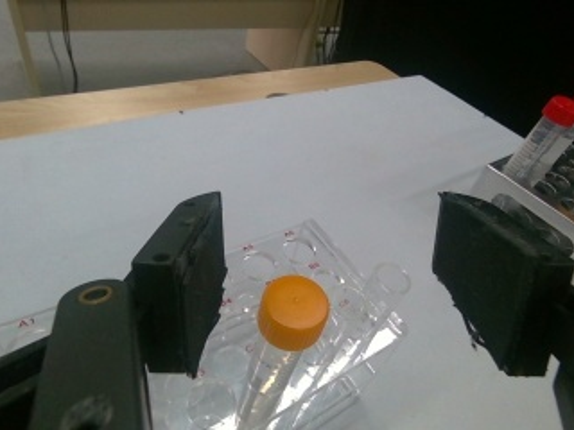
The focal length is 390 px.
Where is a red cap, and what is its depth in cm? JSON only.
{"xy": [564, 111], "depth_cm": 25.2}
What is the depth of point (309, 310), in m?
0.115
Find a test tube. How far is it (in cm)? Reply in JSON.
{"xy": [524, 169], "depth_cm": 29.0}
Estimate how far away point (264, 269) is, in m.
0.191
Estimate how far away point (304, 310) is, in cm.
11.5
